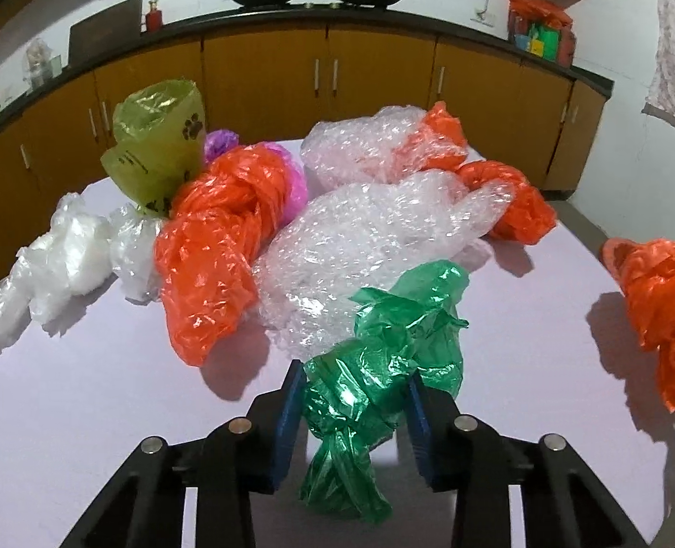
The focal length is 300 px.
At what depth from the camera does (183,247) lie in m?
0.137

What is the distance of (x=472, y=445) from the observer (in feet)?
0.203

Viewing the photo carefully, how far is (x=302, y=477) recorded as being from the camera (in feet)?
0.357

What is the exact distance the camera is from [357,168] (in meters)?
0.199

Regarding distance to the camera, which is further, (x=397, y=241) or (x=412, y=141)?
(x=412, y=141)

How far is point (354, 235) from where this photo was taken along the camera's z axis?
0.159 metres

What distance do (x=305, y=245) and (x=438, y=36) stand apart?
1.076m

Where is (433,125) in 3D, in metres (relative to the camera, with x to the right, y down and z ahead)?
(0.076, -0.122, 0.217)

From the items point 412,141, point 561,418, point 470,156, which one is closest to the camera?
point 561,418

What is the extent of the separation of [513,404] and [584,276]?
0.490ft

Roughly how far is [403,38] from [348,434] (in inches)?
43.11

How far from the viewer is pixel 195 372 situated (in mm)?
145

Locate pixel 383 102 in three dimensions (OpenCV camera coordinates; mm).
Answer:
(151, -596, 924)

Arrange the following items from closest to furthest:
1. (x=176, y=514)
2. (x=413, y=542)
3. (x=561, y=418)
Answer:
(x=176, y=514)
(x=413, y=542)
(x=561, y=418)

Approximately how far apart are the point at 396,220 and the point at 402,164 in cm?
6.2

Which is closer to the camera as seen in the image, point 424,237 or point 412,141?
point 424,237

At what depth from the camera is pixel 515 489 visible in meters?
0.096

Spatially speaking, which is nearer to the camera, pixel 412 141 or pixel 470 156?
pixel 412 141

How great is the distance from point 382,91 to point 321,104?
211 mm

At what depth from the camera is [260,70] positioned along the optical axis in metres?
0.765

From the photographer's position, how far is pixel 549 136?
43.54 inches

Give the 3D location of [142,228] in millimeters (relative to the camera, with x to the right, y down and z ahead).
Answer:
(-124, -31, 163)

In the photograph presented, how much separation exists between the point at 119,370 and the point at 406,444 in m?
0.164
